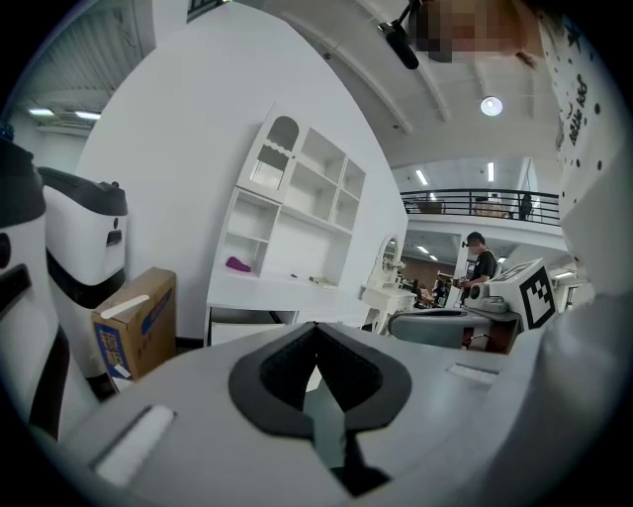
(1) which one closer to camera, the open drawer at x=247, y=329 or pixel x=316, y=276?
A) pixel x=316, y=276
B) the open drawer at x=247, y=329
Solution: B) the open drawer at x=247, y=329
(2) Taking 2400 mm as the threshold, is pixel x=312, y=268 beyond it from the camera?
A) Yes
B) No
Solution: B) No
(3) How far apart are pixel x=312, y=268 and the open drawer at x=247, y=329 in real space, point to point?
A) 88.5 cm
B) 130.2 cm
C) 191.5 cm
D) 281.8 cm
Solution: A) 88.5 cm
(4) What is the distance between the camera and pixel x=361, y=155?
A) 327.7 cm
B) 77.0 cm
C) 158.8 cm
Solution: C) 158.8 cm
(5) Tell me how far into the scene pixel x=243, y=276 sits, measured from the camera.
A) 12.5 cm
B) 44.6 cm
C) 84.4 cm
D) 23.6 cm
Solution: C) 84.4 cm
